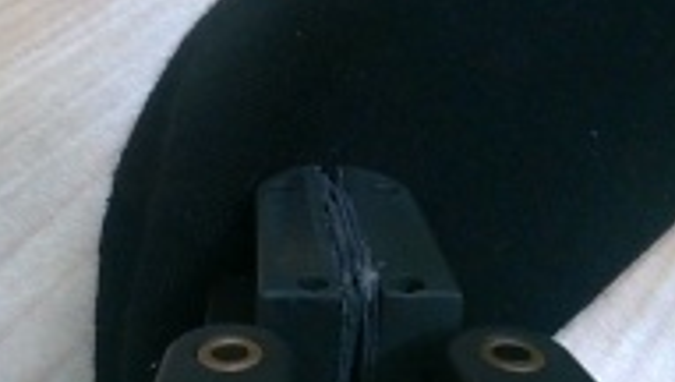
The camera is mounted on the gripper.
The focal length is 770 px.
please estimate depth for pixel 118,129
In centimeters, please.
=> 11.5 centimeters
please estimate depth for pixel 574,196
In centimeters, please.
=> 11.1 centimeters
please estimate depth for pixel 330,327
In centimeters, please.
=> 7.7 centimeters
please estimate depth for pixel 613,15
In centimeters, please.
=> 13.4 centimeters
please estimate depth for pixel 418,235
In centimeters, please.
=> 8.6 centimeters
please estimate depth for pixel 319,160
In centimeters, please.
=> 10.2 centimeters
